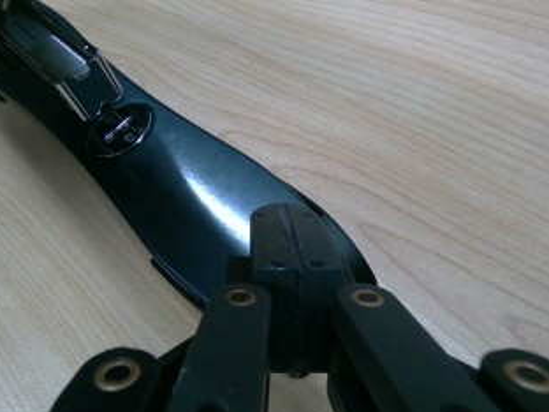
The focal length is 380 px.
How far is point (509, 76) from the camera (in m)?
0.147
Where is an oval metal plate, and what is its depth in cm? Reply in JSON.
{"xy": [124, 127], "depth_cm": 14.7}
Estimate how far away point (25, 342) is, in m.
0.131
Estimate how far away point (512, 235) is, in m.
0.119
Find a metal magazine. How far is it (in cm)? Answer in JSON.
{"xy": [51, 53], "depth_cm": 12.9}
